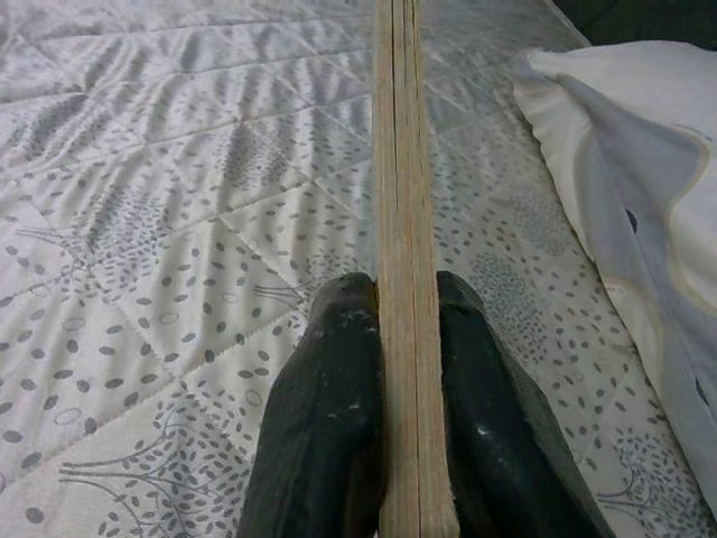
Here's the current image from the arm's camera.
The spot at (147, 436) and the spot at (598, 434): which is further from the camera? Reply in plain English.
The spot at (598, 434) is the more distant one.
The spot at (366, 321) and the spot at (597, 34): which is further from the camera? Reply in plain English.
The spot at (597, 34) is the more distant one.
The spot at (141, 368) and the spot at (25, 35): which is further from the camera? Reply in plain English.
The spot at (25, 35) is the more distant one.
Could you estimate how far the spot at (292, 211) is from the camera? Reply in plain English.
The camera is 37.5 cm from the spot at (292, 211).
